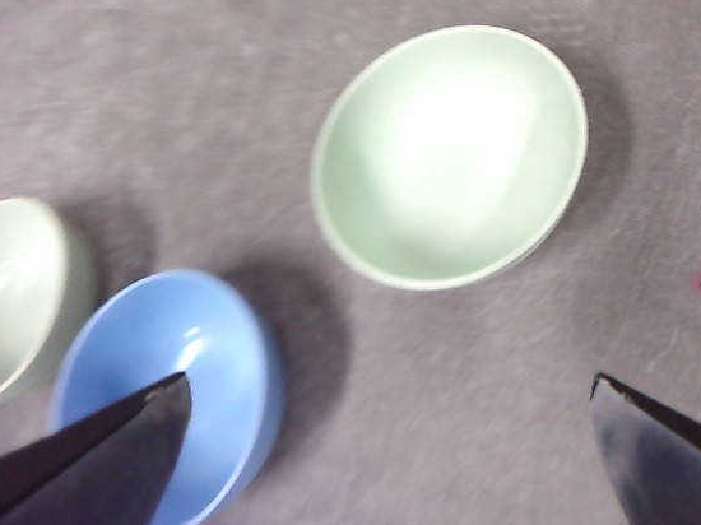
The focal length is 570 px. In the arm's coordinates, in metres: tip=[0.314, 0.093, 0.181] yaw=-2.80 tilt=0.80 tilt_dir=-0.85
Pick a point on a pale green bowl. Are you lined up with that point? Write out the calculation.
Pale green bowl: pixel (450, 154)
Spot straight below the gripper: (512, 443)
Gap right in the image ≈ -0.023 m
Gap up in the image ≈ 0.159 m
Image right, in the arm's axes = (cos(yaw), sin(yaw)) = (cos(-2.80), sin(-2.80)) = (-0.942, -0.335)
Image up, in the arm's axes = (-sin(yaw), cos(yaw)) = (0.335, -0.942)
Move = gap right · image right + gap up · image up = -0.023 · (-0.942, -0.335) + 0.159 · (0.335, -0.942) = (0.075, -0.142) m
Goal = tip + move = (0.314, 0.093) + (0.075, -0.142) = (0.389, -0.049) m
Length of the move = √(0.075² + (-0.142)²) = 0.161 m
Lined up (within 0.02 m)? 0.161 ≥ 0.02, so no
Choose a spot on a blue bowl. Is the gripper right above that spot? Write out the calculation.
Blue bowl: pixel (219, 412)
Spot straight below the gripper: (512, 443)
Gap right in the image ≈ -0.173 m
Gap up in the image ≈ 0.020 m
Image right, in the arm's axes = (cos(yaw), sin(yaw)) = (cos(-2.80), sin(-2.80)) = (-0.942, -0.335)
Image up, in the arm's axes = (-sin(yaw), cos(yaw)) = (0.335, -0.942)
Move = gap right · image right + gap up · image up = -0.173 · (-0.942, -0.335) + 0.020 · (0.335, -0.942) = (0.170, 0.039) m
Goal = tip + move = (0.314, 0.093) + (0.170, 0.039) = (0.484, 0.132) m
Length of the move = √(0.170² + 0.039²) = 0.174 m
Lined up (within 0.02 m)? 0.174 ≥ 0.02, so no
